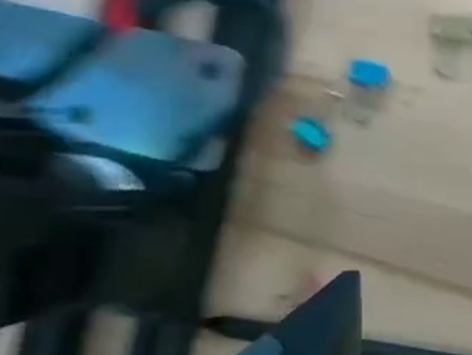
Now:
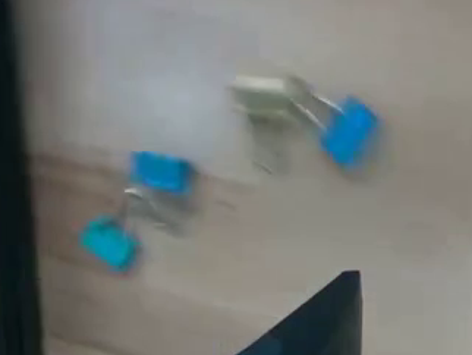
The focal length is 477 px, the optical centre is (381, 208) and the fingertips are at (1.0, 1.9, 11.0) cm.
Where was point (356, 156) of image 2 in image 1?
out of view
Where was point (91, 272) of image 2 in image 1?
[284, 160]
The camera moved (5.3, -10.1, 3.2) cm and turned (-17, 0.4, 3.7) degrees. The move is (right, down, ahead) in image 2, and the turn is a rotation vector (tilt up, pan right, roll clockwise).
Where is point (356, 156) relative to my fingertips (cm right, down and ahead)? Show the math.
In image 1: out of view, so can't triangulate
Depth ~ 13.5 cm
Right of the camera = (x - centre x) * depth / focal length = (356 - 381) * 13.5 / 477 = -0.7 cm
Down from the camera = (y - centre y) * depth / focal length = (156 - 208) * 13.5 / 477 = -1.5 cm
Offset = (right, down, depth) - fingertips = (-0.7, -1.5, 13.5) - (1.0, 1.9, 11.0) = (-1.7, -3.4, 2.5) cm
If I closed now, would that point be between the fingertips? no
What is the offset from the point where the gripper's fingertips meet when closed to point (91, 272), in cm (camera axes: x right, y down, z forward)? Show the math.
In image 1: (284, 160)
Lens distortion: small
With the camera's turn undone = (284, 160) rotated by (17, -0.4, -3.7) degrees = (265, 15)
Shift in y = 15 - 272 = -257 px
Pixels from centre = 15 - 208 = -193 px
Depth = (focal length * move down - pixels from centre * move ahead) / shift = (477 * (-10.1) - (-193) * 3.2) / (-257) = (-4817.7 - (-617.6)) / (-257) = -4200.1 / (-257) = 16.3 cm
Right of the camera = (x - centre x) * depth / focal length = (91 - 381) * 16.3 / 477 = -9.9 cm
Down from the camera = (y - centre y) * depth / focal length = (272 - 208) * 16.3 / 477 = 2.2 cm
Offset = (right, down, depth) - fingertips = (-9.9, 2.2, 16.3) - (1.0, 1.9, 11.0) = (-10.9, 0.3, 5.3) cm
If I closed now, would that point be between the fingertips? no
